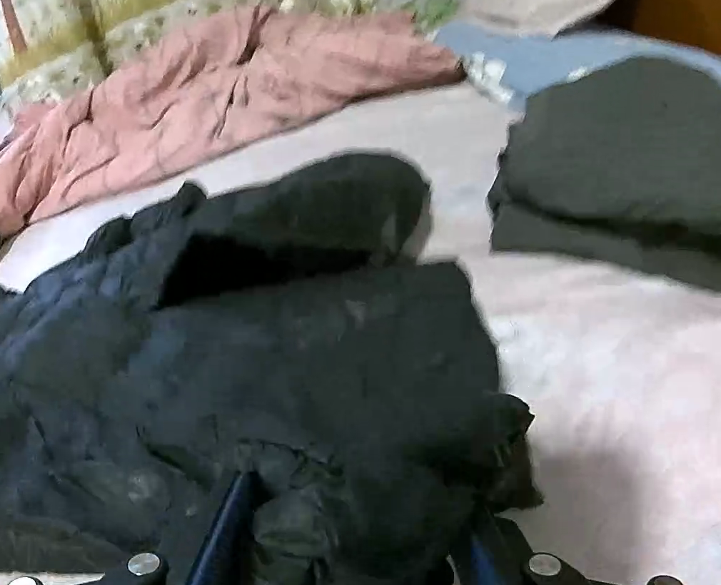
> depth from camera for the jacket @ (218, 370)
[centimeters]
20.1
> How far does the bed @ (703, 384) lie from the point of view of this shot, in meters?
0.182
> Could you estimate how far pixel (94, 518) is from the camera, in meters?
0.155
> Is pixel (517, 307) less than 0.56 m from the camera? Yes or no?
yes
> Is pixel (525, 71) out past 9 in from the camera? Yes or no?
yes
